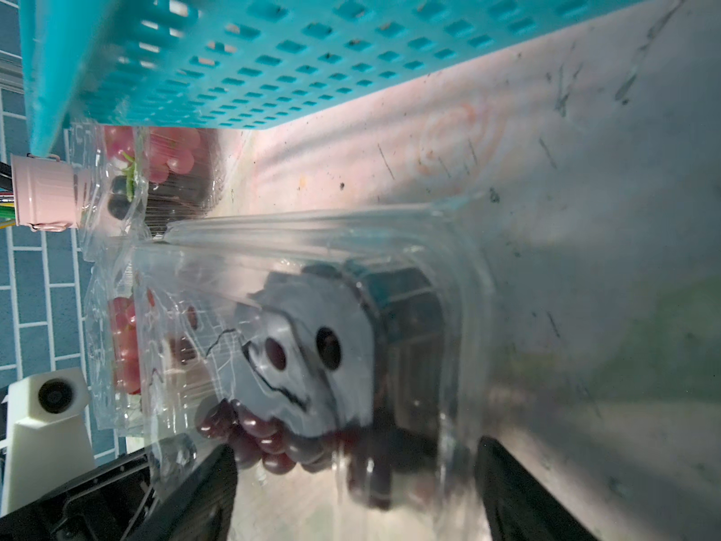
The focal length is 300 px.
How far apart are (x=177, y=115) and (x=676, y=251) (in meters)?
0.18

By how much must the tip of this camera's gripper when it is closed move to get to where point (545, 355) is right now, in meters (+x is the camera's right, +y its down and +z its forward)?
(0.062, -0.028, 0.005)

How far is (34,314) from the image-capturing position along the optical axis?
51.0cm

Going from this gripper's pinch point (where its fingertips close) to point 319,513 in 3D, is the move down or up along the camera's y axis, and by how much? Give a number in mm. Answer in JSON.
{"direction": "down", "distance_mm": 80}

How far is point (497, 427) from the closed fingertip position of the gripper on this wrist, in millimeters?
54

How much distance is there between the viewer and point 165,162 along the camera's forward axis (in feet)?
0.69

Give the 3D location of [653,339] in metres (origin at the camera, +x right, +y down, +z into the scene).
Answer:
(0.077, 0.017, 0.083)

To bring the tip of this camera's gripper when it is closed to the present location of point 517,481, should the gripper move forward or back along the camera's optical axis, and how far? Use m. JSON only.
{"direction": "back", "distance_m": 0.020}

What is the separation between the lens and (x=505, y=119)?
0.343ft

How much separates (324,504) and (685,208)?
195 mm

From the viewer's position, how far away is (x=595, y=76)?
0.293 feet

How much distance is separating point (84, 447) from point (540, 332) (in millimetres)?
264

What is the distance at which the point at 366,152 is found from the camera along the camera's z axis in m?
0.14

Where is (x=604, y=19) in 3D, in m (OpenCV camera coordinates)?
(0.066, -0.064, 0.088)

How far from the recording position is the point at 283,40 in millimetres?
79

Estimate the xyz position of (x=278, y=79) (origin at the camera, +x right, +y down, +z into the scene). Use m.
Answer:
(-0.028, -0.061, 0.104)

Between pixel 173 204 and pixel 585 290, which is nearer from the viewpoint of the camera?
pixel 585 290

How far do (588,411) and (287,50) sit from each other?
0.425 feet

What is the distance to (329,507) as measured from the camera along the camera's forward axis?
16.8 cm

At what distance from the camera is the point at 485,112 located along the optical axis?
109mm

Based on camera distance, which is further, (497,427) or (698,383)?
(497,427)

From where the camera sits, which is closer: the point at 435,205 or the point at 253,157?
the point at 435,205

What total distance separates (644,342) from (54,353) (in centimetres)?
78.2

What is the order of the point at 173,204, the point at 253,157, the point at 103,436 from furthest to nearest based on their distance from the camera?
the point at 103,436 > the point at 173,204 > the point at 253,157

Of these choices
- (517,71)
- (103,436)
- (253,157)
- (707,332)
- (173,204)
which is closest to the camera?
(707,332)

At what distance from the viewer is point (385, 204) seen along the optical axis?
0.14 metres
